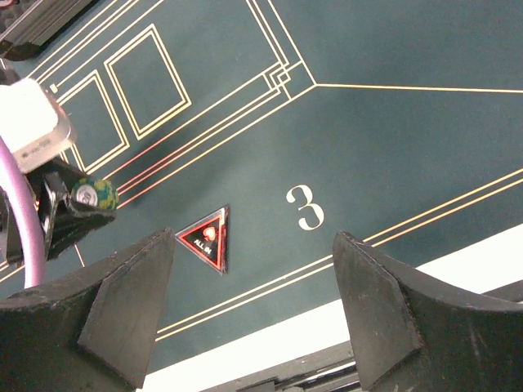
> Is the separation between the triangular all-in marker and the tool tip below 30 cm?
Yes.
